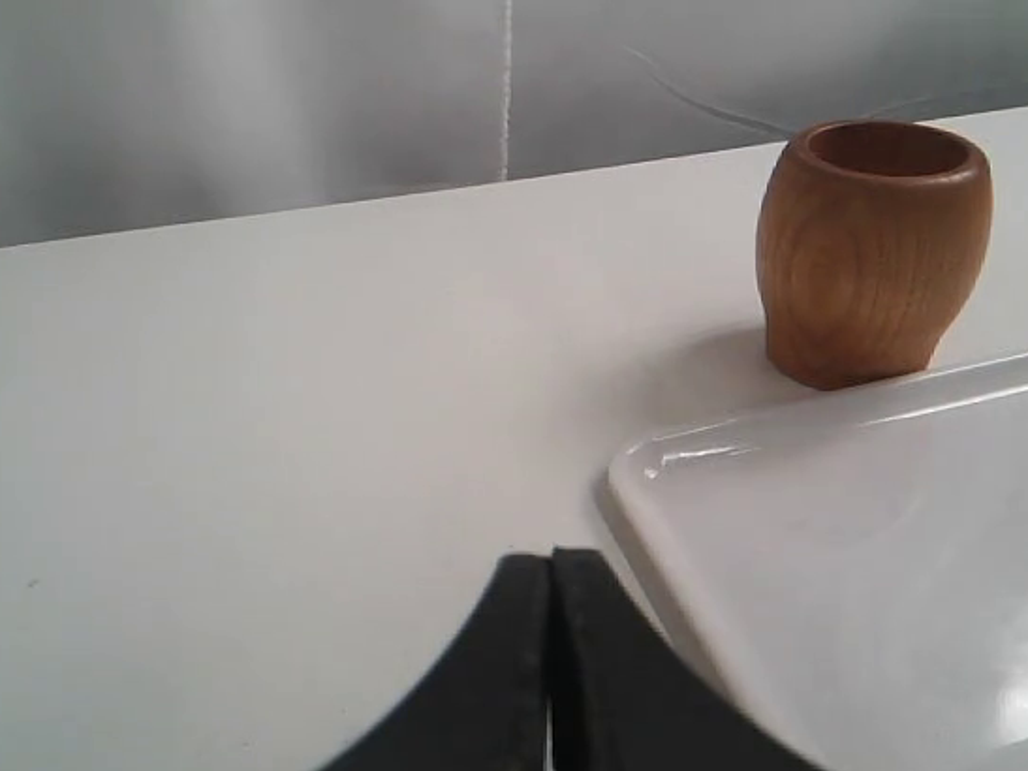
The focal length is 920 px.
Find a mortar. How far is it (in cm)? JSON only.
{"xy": [872, 247], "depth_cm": 35.9}
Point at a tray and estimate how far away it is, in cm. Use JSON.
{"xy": [919, 566], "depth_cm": 33.3}
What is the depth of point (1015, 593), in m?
0.320
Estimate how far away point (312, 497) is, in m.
0.416
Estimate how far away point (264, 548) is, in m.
0.400
